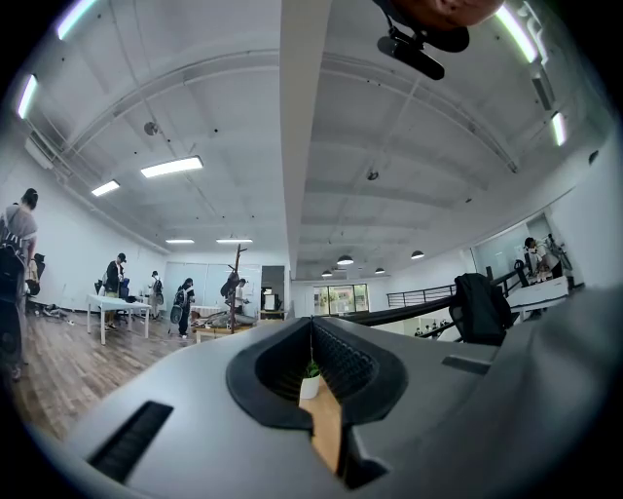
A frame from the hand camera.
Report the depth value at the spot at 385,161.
I'd say 254.2 cm.

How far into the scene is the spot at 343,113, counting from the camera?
Maybe 171.7 cm.

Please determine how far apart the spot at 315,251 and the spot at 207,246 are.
Estimated: 450.9 cm.

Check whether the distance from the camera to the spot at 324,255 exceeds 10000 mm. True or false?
False.

